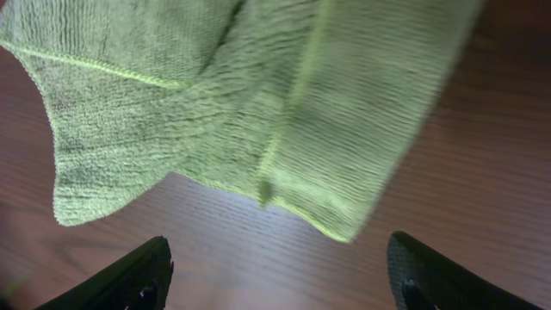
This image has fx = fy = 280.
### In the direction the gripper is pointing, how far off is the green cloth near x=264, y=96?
around 6.5 cm

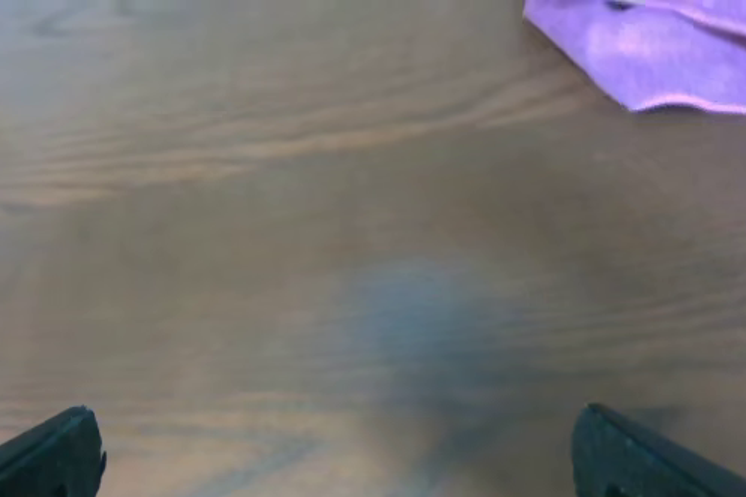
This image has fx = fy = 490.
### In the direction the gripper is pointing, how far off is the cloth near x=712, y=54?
around 22.5 cm

